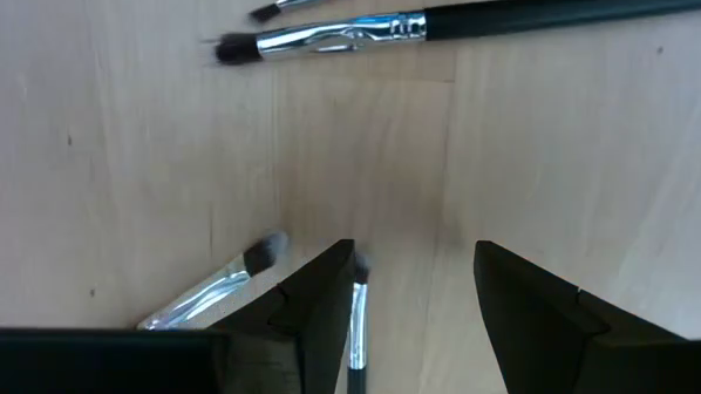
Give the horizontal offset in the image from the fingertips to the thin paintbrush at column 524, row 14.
2.6 cm right

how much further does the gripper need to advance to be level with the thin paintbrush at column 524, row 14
0.6 cm

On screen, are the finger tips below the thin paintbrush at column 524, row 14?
yes

